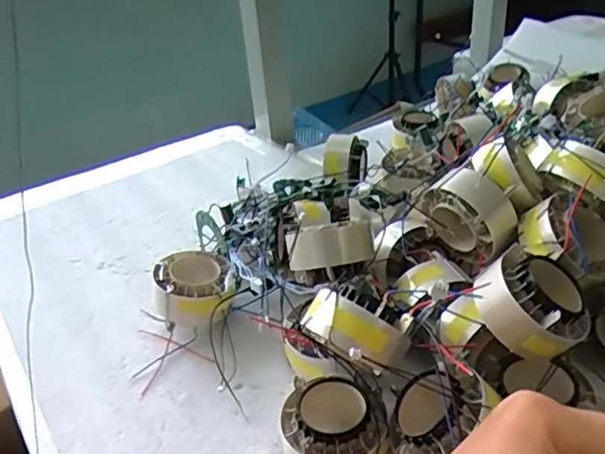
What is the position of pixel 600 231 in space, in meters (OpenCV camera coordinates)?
(0.209, 0.003, 0.397)

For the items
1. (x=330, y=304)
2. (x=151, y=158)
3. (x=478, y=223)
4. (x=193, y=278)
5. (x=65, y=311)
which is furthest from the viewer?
(x=151, y=158)

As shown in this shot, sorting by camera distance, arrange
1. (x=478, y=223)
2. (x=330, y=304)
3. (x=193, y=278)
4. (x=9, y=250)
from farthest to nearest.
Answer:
(x=9, y=250), (x=193, y=278), (x=478, y=223), (x=330, y=304)

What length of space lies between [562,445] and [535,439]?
10mm

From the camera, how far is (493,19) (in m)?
0.921

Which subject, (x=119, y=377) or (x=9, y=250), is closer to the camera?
(x=119, y=377)

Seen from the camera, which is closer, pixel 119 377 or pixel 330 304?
pixel 330 304

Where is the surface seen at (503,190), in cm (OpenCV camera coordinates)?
(13.9, -2.6, 39.2)

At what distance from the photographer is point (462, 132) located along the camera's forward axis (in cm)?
51.7

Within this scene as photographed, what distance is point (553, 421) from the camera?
8.16 inches

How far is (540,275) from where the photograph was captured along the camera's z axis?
1.120ft

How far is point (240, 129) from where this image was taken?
2.580 feet

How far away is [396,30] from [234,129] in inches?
76.35

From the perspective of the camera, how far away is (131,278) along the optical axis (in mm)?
524

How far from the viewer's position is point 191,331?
0.448m

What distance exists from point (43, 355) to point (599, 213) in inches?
16.99

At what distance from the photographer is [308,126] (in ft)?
4.193

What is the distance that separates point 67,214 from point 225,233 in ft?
0.738

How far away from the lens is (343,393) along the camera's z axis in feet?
1.162

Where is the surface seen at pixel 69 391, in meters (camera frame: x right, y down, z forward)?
(-0.170, 0.120, 0.414)

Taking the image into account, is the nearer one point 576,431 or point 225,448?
point 576,431

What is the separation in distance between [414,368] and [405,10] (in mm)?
2434

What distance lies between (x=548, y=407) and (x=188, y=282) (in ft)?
0.966
